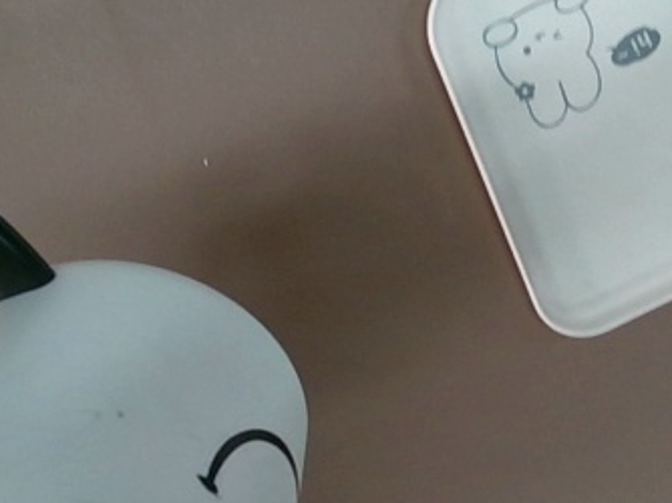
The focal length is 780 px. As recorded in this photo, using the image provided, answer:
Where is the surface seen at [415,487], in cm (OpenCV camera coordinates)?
(4.9, 14.5, 47.0)

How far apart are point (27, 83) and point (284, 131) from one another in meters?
0.129

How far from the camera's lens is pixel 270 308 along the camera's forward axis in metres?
0.431

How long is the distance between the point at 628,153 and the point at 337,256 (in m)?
0.170

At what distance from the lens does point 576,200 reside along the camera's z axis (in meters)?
0.437

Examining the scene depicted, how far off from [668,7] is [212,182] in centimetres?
25.5

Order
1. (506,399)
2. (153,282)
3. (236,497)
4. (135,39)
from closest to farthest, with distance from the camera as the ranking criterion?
(236,497) → (153,282) → (135,39) → (506,399)

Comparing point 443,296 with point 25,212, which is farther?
point 443,296

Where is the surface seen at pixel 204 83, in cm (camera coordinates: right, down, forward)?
(-6.7, -8.4, 39.8)

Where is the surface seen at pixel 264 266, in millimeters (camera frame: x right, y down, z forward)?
(-39, 9, 425)

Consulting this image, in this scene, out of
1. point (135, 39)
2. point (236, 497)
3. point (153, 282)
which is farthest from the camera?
point (135, 39)

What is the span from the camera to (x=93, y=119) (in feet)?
1.295

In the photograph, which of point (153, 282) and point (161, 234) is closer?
point (153, 282)

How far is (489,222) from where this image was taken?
43.5cm

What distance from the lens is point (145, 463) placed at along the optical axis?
0.428 feet

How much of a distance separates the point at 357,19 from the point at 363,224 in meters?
0.105

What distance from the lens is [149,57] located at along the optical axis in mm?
392

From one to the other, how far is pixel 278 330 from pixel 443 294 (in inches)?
3.75

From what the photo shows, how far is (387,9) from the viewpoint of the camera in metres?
0.401

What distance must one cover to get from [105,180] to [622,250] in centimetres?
28.8

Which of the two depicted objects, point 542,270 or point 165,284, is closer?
point 165,284

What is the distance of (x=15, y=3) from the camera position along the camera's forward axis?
1.240ft

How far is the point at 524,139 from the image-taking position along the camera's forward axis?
16.74 inches
